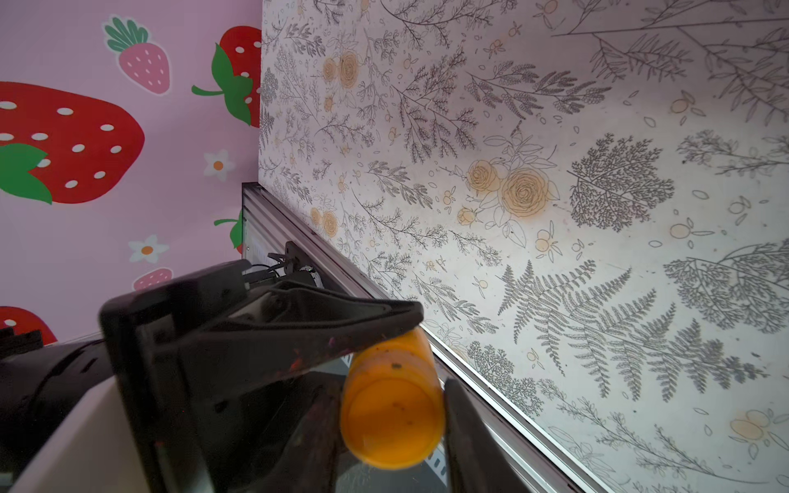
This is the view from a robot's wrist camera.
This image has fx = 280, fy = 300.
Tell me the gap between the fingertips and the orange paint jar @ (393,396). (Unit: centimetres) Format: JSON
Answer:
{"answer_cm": 1.4}
